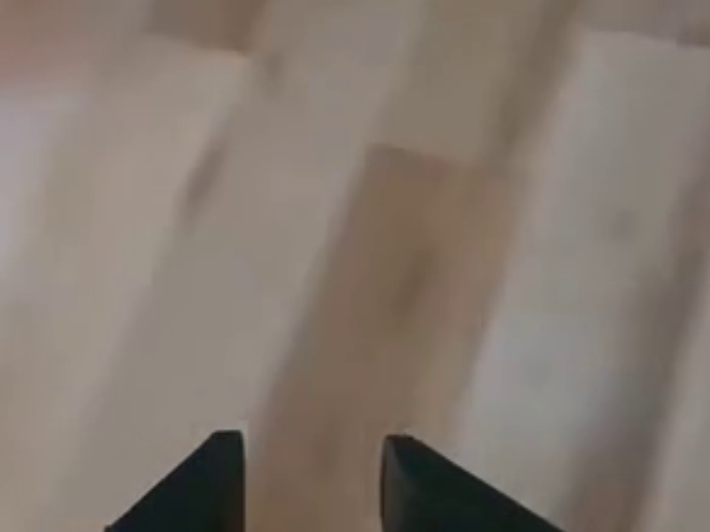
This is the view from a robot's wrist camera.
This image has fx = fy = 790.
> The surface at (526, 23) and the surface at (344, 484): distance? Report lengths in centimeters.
They're about 13.7 cm apart.
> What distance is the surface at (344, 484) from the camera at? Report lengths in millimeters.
Depth: 179 mm.
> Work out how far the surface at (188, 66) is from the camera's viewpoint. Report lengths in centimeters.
Roughly 23.6 cm.
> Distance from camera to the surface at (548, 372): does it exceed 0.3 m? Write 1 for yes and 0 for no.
0
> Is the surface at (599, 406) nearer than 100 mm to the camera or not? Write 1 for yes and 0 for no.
0
